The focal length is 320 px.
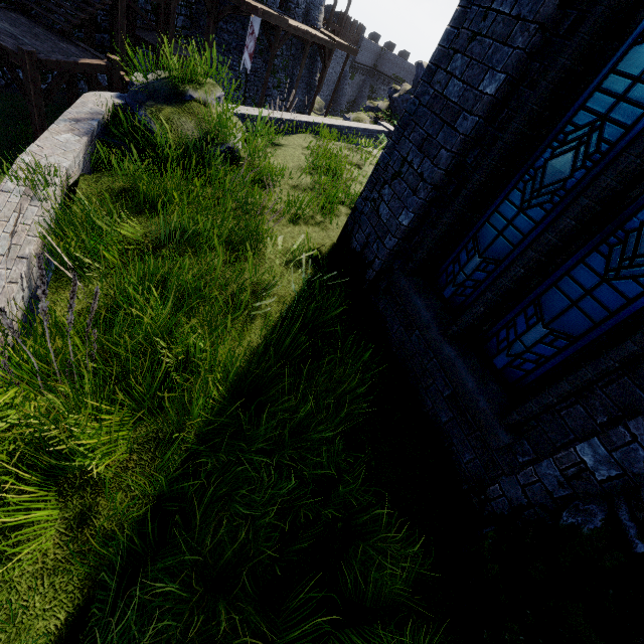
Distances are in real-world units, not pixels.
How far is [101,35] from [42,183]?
18.4 meters

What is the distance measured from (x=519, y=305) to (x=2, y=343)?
430cm

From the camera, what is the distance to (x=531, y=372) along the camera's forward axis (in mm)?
2951

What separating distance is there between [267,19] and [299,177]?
1692cm

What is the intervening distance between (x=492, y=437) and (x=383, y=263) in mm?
2510

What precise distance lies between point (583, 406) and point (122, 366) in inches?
154

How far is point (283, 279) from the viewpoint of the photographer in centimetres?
462

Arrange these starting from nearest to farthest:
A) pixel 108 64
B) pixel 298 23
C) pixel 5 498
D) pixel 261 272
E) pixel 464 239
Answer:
pixel 5 498 < pixel 464 239 < pixel 261 272 < pixel 108 64 < pixel 298 23

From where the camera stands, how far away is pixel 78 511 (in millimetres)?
2227

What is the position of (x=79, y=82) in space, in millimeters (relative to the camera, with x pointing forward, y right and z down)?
(16031, -12048, -11948)

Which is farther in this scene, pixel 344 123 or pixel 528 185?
pixel 344 123

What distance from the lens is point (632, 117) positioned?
2.42 metres

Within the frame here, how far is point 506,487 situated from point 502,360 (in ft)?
3.75

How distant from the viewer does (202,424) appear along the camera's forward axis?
282 centimetres

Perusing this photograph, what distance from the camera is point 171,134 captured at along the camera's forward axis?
5.72m

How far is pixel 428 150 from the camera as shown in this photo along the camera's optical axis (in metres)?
3.77

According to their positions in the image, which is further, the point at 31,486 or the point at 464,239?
the point at 464,239

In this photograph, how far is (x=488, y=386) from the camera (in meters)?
3.19

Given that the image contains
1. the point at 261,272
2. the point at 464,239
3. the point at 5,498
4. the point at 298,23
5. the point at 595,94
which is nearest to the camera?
the point at 5,498

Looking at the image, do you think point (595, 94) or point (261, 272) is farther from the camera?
point (261, 272)

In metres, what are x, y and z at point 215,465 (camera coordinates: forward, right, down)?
(2.63, -0.87, 1.17)

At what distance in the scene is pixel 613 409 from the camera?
7.68 ft

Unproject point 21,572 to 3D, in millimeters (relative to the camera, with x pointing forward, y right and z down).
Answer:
(1953, -1822, 1517)
